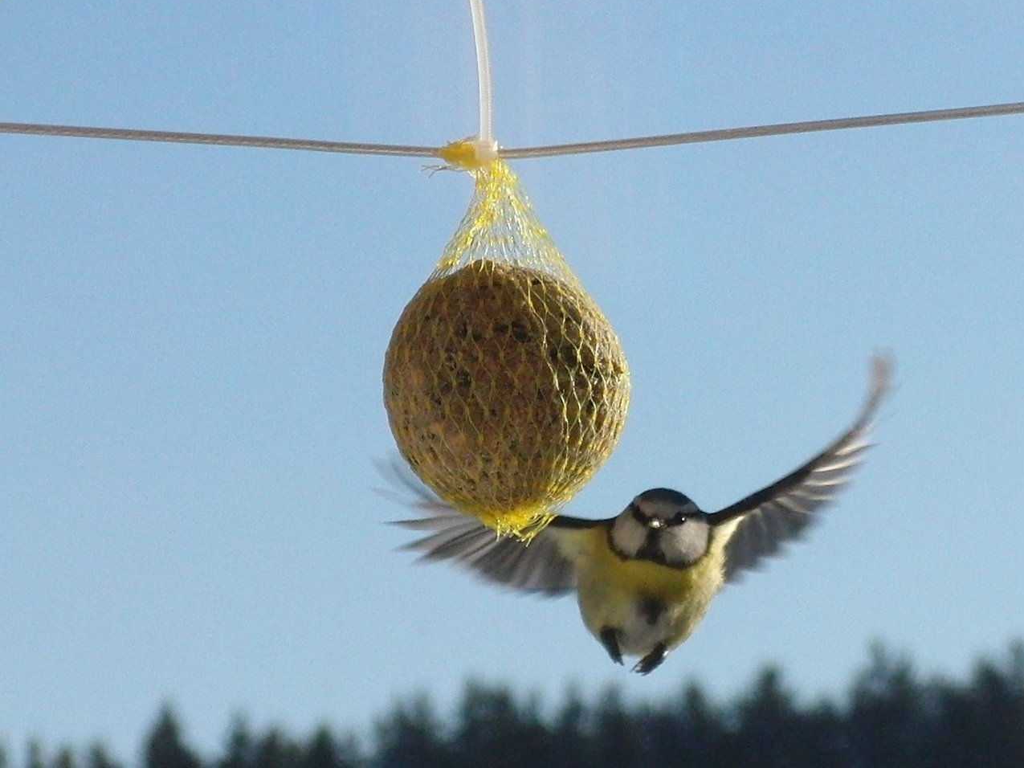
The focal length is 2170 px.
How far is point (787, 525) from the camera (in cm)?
78.9
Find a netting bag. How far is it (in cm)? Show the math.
Pixel: (503, 367)
Edge pixels: (491, 161), (513, 533)
Apparent span = sqrt((513 - 491)**2 + (533 - 161)**2) = 373 px
Physical span ~ 10.0 cm
Depth = focal length * physical span / apparent span = 2170 * 10.0 / 373 = 58.2 cm
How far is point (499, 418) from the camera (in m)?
0.573
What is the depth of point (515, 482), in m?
0.583
